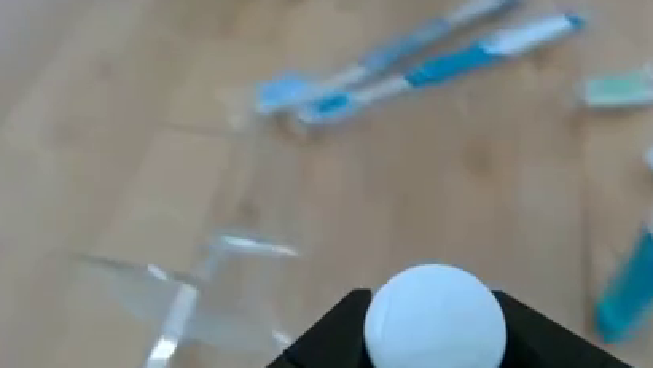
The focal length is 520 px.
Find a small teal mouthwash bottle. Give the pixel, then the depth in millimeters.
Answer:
(434, 356), 75 millimeters

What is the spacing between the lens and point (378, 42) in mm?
324

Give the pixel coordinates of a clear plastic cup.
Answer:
[191, 301]

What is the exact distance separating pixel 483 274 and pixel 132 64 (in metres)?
0.249

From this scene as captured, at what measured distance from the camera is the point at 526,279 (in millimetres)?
227

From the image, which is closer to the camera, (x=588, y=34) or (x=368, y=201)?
(x=368, y=201)

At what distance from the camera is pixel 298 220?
0.856 ft

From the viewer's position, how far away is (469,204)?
0.252 meters

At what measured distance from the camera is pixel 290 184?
274 mm

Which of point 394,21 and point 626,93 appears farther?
point 394,21

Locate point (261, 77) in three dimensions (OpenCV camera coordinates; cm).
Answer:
(-3.8, -6.4, 32.0)

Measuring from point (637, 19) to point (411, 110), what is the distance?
158 millimetres

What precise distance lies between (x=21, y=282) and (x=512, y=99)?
0.271 meters

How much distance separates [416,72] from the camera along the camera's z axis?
300mm

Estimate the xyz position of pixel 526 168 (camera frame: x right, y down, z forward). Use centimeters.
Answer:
(10.4, -0.8, 26.0)

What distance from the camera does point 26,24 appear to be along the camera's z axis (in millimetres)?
374

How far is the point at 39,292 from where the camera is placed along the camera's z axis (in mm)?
259

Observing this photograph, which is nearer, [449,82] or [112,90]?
[449,82]

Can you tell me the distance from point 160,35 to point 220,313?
200 mm
